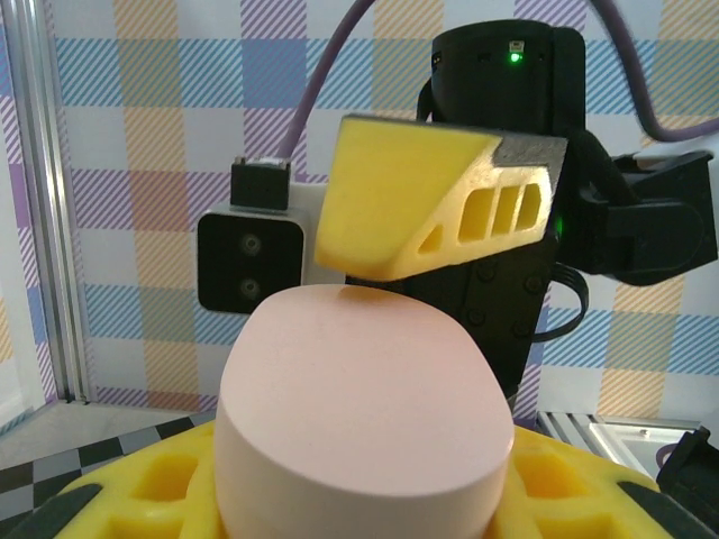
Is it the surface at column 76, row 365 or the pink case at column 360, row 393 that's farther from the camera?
My answer is the surface at column 76, row 365.
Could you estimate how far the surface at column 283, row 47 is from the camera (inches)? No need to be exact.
About 23 inches.
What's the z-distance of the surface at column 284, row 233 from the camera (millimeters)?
Approximately 165 millimeters.
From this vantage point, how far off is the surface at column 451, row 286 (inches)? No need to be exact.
About 6 inches from the camera.
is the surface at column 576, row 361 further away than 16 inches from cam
yes
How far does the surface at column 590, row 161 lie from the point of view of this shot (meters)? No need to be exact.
Looks like 0.20 meters.
